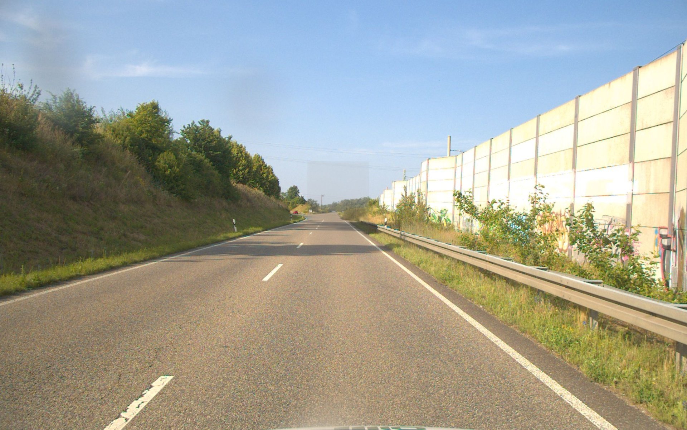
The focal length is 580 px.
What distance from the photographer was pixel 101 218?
2517 centimetres

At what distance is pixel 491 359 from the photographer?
20.0 ft

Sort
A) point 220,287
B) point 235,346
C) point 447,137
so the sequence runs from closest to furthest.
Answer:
point 235,346 < point 220,287 < point 447,137

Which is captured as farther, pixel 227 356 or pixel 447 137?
pixel 447 137

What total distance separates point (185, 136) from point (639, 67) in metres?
51.5

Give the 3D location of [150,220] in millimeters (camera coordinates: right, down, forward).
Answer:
(-10515, 476, 30591)

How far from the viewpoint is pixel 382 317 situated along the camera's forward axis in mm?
8607

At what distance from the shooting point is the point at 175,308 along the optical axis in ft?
29.7

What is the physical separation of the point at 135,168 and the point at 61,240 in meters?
20.0

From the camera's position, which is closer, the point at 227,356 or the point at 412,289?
the point at 227,356

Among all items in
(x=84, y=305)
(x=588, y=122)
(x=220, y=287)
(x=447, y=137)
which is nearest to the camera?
(x=84, y=305)

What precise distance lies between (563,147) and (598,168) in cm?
392

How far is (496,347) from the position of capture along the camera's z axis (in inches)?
266

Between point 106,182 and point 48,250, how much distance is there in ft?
44.6

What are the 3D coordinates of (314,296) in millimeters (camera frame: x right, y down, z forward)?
(-632, 1483, 10595)

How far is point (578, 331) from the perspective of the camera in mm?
6975

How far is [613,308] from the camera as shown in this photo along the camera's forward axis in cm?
656

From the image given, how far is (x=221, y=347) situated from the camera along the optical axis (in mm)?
6544

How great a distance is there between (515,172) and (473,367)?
28.6 metres

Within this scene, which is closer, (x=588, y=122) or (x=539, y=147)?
(x=588, y=122)

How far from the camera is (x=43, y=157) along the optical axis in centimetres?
2610

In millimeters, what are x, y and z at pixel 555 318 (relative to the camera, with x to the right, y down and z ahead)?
(2920, 1435, 8168)

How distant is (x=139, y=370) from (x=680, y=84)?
16.6 metres
